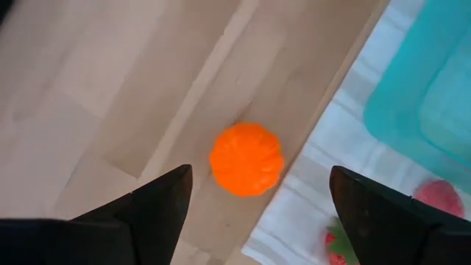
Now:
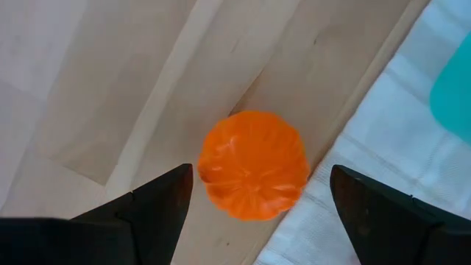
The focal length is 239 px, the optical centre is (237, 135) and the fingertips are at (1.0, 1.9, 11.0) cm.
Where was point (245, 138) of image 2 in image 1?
[242, 138]
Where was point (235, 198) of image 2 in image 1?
[235, 178]
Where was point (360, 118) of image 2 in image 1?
[319, 131]
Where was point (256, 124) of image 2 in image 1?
[250, 129]
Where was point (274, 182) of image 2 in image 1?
[261, 167]
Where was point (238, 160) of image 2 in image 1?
[238, 151]
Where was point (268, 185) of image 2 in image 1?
[257, 168]
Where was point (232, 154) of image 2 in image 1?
[234, 148]
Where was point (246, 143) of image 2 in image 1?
[243, 141]
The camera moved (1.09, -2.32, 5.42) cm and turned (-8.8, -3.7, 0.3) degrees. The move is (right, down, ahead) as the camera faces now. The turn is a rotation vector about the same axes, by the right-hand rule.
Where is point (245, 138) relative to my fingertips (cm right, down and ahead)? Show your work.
In image 1: (242, 138)
Lens distortion: small
Without the rotation = (242, 138) rotated by (8.8, 3.7, -0.3) degrees = (258, 101)
Shift in y = 101 - 138 = -37 px
Pixels from centre = 101 - 135 = -34 px
Depth = (focal length * move down - pixels from centre * move ahead) / shift = (239 * (-2.32) - (-34) * 5.42) / (-37) = (-554.48 - (-184.28)) / (-37) = -370.2 / (-37) = 10.0 cm
Right of the camera = (x - centre x) * depth / focal length = (245 - 237) * 10.0 / 239 = 0.3 cm
Down from the camera = (y - centre y) * depth / focal length = (138 - 135) * 10.0 / 239 = 0.1 cm
From the fingertips = (right, down, depth) - fingertips = (0.3, 0.1, 10.0) - (1.0, 1.9, 11.0) = (-0.7, -1.8, -1.0) cm
Between the fingers? no
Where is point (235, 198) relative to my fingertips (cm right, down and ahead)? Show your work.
In image 1: (235, 178)
Lens distortion: small
Without the rotation = (235, 178) rotated by (8.8, 3.7, -0.3) degrees = (251, 141)
Shift in y = 141 - 198 = -57 px
Pixels from centre = 141 - 135 = 6 px
Depth = (focal length * move down - pixels from centre * move ahead) / shift = (239 * (-2.32) - 6 * 5.42) / (-57) = (-554.48 - 32.52) / (-57) = -587 / (-57) = 10.3 cm
Right of the camera = (x - centre x) * depth / focal length = (235 - 237) * 10.3 / 239 = -0.1 cm
Down from the camera = (y - centre y) * depth / focal length = (198 - 135) * 10.3 / 239 = 2.7 cm
From the fingertips = (right, down, depth) - fingertips = (-0.1, 2.7, 10.3) - (1.0, 1.9, 11.0) = (-1.1, 0.8, -0.7) cm
Between the fingers? yes
